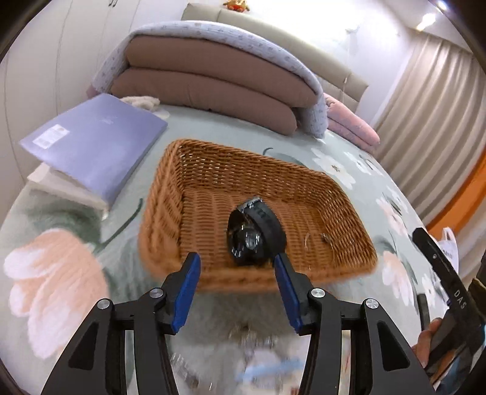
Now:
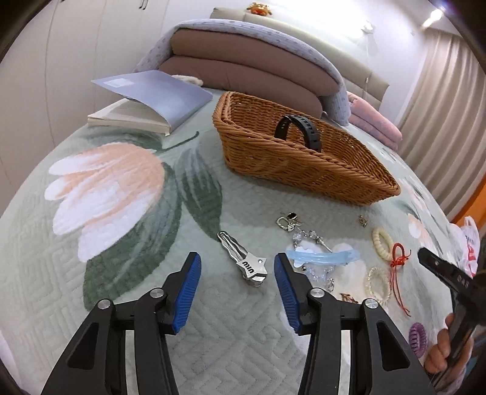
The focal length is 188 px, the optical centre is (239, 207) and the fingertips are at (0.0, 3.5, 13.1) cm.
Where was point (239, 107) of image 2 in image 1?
[190, 160]
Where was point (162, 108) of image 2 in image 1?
[94, 178]
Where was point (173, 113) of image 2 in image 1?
[109, 179]
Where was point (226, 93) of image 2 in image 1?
[173, 142]
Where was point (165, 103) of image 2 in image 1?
[99, 166]
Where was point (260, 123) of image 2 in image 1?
[217, 177]
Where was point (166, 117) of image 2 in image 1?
[100, 191]
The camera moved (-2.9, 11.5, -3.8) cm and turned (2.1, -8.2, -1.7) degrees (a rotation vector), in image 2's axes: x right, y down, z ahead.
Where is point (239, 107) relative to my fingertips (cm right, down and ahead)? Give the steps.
In image 1: (190, 160)
Lens distortion: too large to triangulate
Depth by eye ≈ 28.8 cm
Right of the camera ≈ 0.0 cm
Down from the camera ≈ -17.1 cm
From the fingertips = (right, down, depth) − fingertips = (0.0, -17.1, 28.8) − (0.0, 3.5, 13.1) = (0.0, -20.6, 15.7) cm
If I closed now, would that point be between the fingertips? no
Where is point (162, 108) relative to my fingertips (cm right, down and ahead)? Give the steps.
In image 1: (94, 178)
Lens distortion: too large to triangulate
Depth by eye ≈ 23.8 cm
Right of the camera ≈ -11.7 cm
Down from the camera ≈ -14.9 cm
From the fingertips = (right, down, depth) − fingertips = (-11.7, -14.9, 23.8) − (0.0, 3.5, 13.1) = (-11.7, -18.4, 10.7) cm
If I closed now, would that point be between the fingertips? no
